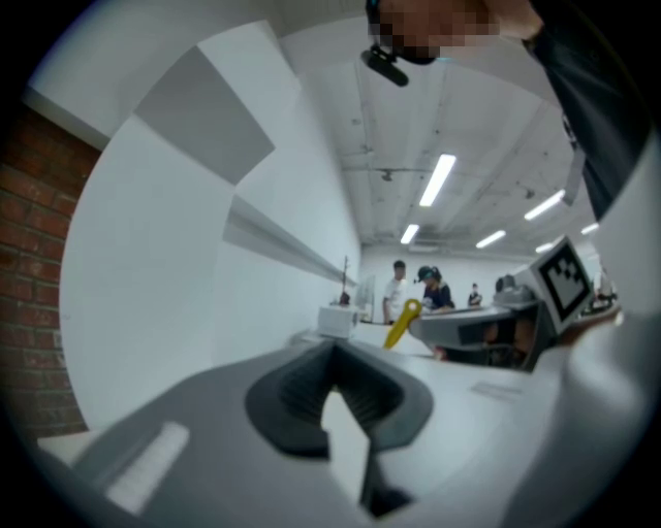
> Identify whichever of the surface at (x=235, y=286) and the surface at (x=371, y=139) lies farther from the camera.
the surface at (x=371, y=139)
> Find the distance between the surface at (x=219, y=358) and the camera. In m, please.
0.576 m
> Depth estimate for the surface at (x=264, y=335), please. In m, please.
0.919 m
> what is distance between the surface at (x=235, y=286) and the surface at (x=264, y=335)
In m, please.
0.418 m
